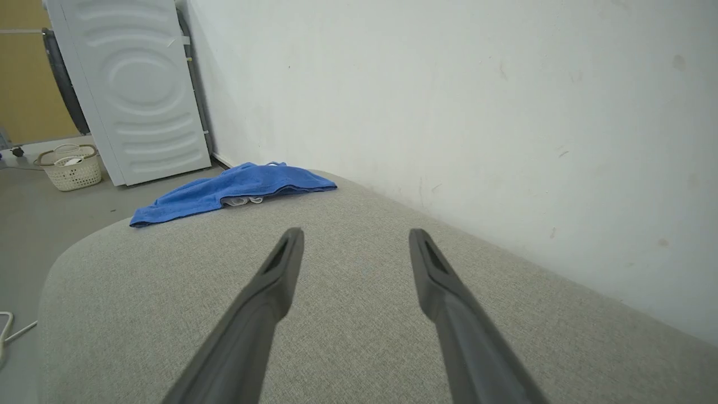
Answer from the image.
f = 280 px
the surface at <350, 189>/the surface at <285, 160> farther from lens: The surface at <285, 160>.
the surface at <303, 69>/the surface at <514, 227> farther from lens: The surface at <303, 69>.
the surface at <297, 334>/the surface at <210, 33> farther from lens: The surface at <210, 33>.
distance from the surface at <303, 69> to the surface at <297, 334>: 0.75 m.
range the surface at <350, 189> to the surface at <91, 55>: 1.38 m.
